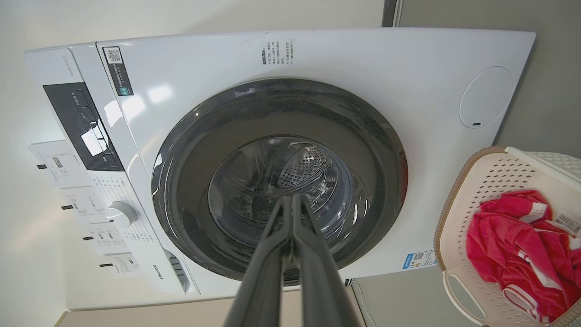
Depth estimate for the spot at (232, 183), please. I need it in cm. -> 45.0 centimetres or so.
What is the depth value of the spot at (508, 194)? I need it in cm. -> It's about 38.3 centimetres away.
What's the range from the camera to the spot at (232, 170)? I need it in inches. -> Its depth is about 17.1 inches.
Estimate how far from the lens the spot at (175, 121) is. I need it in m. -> The camera is 0.360 metres from the spot at (175, 121).
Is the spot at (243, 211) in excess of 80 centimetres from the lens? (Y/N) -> N
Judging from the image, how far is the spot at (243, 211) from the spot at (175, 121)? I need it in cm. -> About 23.5 centimetres, straight-line.
